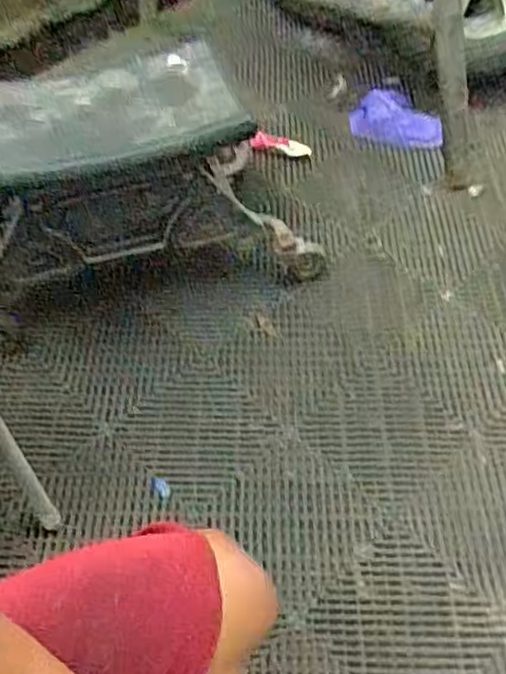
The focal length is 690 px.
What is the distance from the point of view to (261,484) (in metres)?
0.998

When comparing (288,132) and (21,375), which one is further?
(288,132)

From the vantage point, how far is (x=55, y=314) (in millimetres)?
1125

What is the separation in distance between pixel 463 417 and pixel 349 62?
0.880m

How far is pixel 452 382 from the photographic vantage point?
1.105 meters

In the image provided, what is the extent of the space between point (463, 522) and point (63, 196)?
725 millimetres

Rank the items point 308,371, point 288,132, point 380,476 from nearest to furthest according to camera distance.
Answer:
1. point 380,476
2. point 308,371
3. point 288,132

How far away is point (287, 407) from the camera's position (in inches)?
42.69

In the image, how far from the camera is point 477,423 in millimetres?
1061

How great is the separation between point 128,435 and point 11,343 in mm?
245

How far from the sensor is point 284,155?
4.694 ft

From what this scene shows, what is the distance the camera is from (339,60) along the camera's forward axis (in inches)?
61.95

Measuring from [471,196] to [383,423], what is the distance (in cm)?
56.8

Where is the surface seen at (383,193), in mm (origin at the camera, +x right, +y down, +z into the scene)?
(252, -278, 1361)

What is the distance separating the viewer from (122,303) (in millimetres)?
1167

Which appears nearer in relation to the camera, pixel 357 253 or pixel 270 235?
pixel 270 235

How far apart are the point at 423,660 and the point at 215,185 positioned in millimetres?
733

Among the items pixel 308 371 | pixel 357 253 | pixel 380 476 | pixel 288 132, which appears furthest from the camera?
pixel 288 132

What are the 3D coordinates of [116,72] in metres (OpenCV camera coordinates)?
(-0.213, -0.413, 1.089)

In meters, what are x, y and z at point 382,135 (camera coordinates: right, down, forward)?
(0.269, -0.420, 1.469)

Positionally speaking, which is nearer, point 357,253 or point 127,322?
point 127,322

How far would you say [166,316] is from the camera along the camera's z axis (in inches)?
46.33

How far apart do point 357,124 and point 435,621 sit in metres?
0.993
